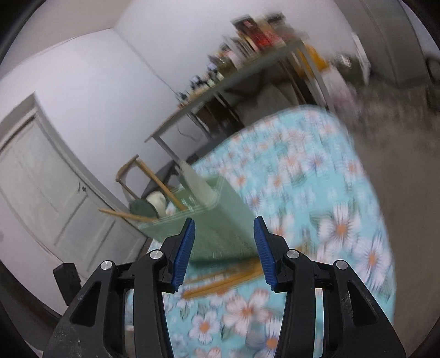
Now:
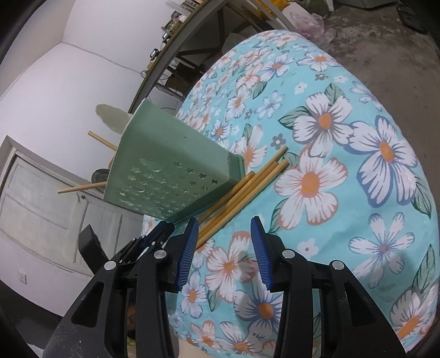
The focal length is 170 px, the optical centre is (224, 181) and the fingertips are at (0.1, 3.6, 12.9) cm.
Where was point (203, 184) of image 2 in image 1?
[233, 242]
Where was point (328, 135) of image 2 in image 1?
[340, 239]
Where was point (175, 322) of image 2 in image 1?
[176, 345]
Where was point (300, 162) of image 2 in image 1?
[317, 253]
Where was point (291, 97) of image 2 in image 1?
[323, 199]
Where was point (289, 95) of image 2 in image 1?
[321, 196]
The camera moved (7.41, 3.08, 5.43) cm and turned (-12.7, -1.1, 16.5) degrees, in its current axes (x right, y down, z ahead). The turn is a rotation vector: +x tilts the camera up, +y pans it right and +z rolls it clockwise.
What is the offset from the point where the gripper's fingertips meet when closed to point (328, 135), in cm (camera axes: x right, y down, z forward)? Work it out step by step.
Same point in image 1: (340, 239)
Lens distortion: too large to triangulate
Depth ≈ 12.2 cm
Right of the camera ≈ 8.9 cm
Down from the camera ≈ -3.9 cm
From the fingertips = (right, down, depth) − fingertips = (8.9, -3.9, 12.2) − (0.1, 3.6, 12.9) = (8.8, -7.5, -0.7) cm
Would closing now pinch that exact spot? no
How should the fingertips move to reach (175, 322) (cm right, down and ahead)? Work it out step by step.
Same point in image 1: (176, 345)
Lens distortion: too large to triangulate
Depth ≈ 18.8 cm
Right of the camera ≈ -7.8 cm
Down from the camera ≈ 22.2 cm
From the fingertips = (right, down, depth) − fingertips = (-7.8, 22.2, 18.8) − (0.1, 3.6, 12.9) = (-7.9, 18.6, 5.9) cm
Would closing now pinch that exact spot? no
